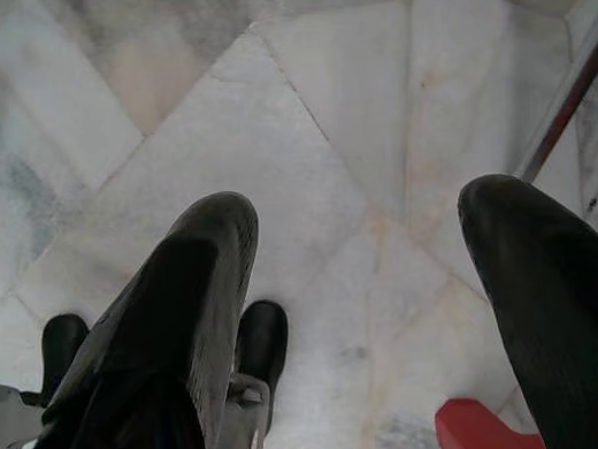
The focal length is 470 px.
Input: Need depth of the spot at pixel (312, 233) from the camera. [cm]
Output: 65.6 centimeters, roughly.
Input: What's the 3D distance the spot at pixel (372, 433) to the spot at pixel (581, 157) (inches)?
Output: roughly 19.4 inches
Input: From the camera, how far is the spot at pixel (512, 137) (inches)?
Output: Depth: 25.8 inches.
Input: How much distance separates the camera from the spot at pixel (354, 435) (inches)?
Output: Its depth is about 25.7 inches.
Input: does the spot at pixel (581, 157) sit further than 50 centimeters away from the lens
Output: Yes
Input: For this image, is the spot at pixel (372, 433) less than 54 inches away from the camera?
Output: Yes
